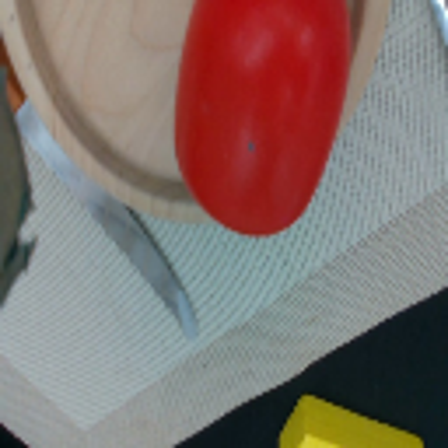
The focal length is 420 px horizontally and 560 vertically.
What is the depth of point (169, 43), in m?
0.172
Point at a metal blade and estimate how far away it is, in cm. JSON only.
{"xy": [117, 222], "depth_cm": 20.8}
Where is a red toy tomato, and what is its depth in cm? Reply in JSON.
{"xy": [264, 82], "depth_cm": 13.2}
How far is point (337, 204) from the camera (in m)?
0.214
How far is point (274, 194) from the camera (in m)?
0.146
